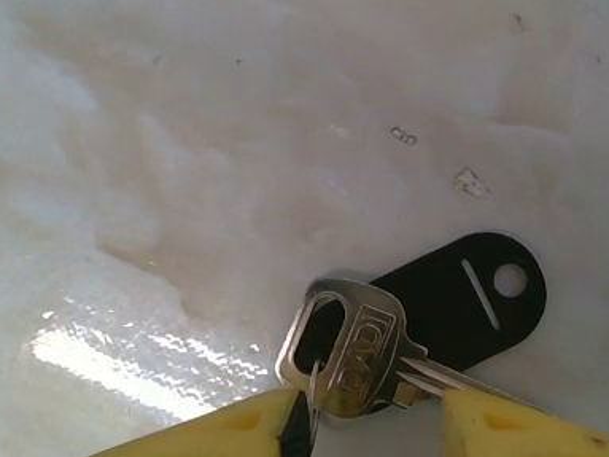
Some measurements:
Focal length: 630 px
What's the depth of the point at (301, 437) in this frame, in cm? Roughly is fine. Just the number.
9
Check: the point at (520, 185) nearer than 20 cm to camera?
Yes
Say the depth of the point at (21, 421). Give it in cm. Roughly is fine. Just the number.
13
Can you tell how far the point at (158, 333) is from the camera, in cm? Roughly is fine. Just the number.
13
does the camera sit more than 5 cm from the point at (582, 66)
Yes
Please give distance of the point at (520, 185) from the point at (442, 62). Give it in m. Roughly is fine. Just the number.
0.03
